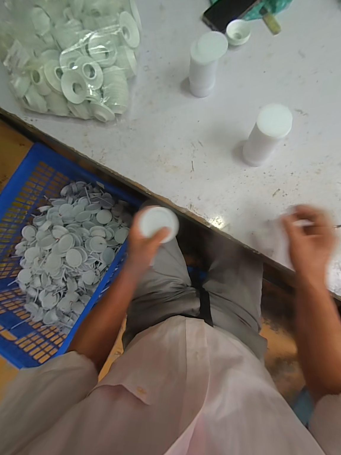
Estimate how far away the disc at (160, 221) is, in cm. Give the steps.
Opposite edges: (138, 224), (179, 224)
True size ≈ 8.3 cm
Size in the image = 179 - 138 = 41 px
Focal length ≈ 180 px
Depth = focal length · true size / size in the image = 180 · 8.3 / 41 = 36.4 cm
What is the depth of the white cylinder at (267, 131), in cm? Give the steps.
Opposite edges: (283, 105), (252, 166)
True size ≈ 13.9 cm
Size in the image = √((283 - 252)² + (166 - 105)²) = 68 px
Depth = focal length · true size / size in the image = 180 · 13.9 / 68 = 36.8 cm
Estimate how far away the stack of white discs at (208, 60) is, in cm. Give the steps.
Opposite edges: (216, 31), (193, 95)
True size ≈ 15.1 cm
Size in the image = √((216 - 193)² + (95 - 31)²) = 68 px
Depth = focal length · true size / size in the image = 180 · 15.1 / 68 = 40.0 cm
